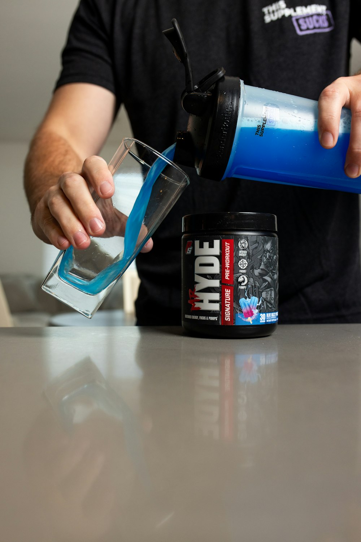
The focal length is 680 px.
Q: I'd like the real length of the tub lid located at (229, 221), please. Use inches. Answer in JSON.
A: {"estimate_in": 3.3}
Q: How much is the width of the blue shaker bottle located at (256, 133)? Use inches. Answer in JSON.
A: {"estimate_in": 3.2}
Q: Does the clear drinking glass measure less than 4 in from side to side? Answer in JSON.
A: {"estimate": true}
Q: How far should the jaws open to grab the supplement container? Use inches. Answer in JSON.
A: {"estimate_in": 3.4}
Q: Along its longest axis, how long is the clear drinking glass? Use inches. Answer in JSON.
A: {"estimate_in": 6.6}
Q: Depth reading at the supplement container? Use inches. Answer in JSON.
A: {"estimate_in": 24.0}
